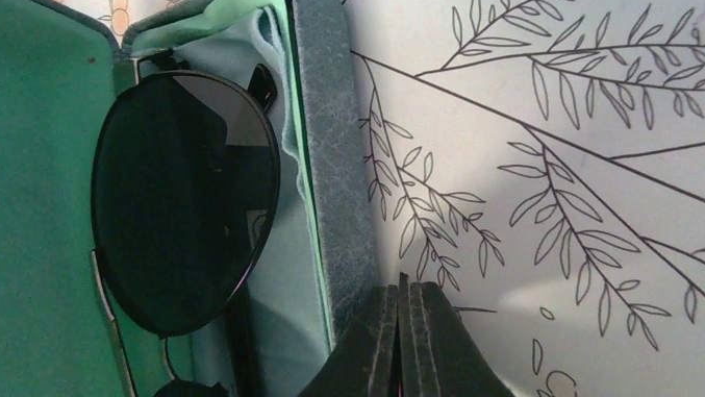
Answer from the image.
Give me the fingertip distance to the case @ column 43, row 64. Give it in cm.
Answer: 9.7 cm
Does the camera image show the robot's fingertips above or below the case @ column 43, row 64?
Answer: below
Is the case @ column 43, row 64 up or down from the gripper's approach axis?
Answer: up
